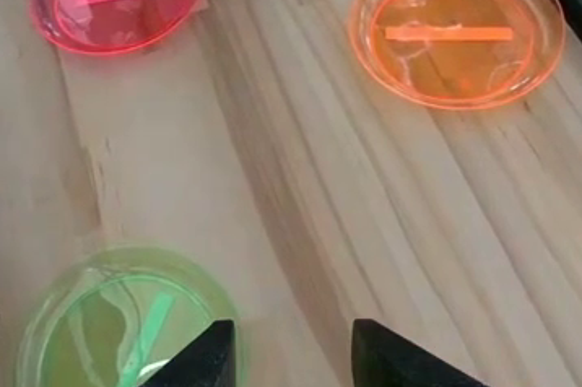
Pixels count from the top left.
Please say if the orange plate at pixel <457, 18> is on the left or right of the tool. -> Right.
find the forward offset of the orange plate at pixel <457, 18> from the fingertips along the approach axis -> About 36.2 cm.
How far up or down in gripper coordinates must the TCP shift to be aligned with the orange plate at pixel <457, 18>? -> 8.2 cm up.
